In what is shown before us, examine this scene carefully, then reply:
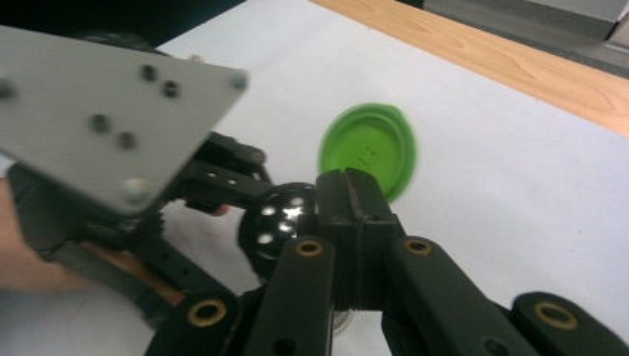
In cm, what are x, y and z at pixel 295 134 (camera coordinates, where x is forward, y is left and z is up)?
(29.5, 1.6, 4.0)

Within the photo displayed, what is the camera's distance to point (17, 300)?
9.18 inches

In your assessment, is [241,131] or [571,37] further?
[571,37]

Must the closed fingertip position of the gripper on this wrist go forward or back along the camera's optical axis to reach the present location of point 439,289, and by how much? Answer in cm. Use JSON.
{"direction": "back", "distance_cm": 4.2}

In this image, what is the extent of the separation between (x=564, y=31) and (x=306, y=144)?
1273 mm

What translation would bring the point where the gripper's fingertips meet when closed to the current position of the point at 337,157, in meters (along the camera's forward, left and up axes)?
(0.021, -0.001, 0.015)

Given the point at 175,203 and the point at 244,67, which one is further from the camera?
the point at 244,67

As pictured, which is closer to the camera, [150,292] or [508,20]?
[150,292]

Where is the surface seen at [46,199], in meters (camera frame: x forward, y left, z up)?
(0.091, 0.076, -0.006)

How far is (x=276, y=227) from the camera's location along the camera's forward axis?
0.392 feet

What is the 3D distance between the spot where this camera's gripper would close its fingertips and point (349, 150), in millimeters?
25

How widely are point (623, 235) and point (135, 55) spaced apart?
0.900 feet

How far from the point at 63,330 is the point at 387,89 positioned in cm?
32.0

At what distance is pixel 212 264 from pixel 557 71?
373 millimetres

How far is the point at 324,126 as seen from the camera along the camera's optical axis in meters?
0.296

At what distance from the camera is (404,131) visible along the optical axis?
11.4 centimetres

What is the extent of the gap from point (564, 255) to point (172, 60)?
0.238 m

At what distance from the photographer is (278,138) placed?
29.5 cm

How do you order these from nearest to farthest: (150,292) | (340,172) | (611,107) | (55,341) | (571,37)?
1. (150,292)
2. (340,172)
3. (55,341)
4. (611,107)
5. (571,37)

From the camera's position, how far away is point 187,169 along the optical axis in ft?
0.440

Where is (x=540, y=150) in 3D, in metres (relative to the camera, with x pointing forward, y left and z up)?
(0.246, -0.174, 0.021)

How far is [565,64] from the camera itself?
330mm

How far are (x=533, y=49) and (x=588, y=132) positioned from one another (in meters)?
0.149

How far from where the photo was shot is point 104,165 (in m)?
0.063

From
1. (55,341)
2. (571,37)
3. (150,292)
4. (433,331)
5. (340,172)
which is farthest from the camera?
(571,37)

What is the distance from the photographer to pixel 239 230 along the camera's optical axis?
0.124 m

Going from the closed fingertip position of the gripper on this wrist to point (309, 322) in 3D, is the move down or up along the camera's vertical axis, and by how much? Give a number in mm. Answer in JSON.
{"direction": "down", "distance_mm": 22}
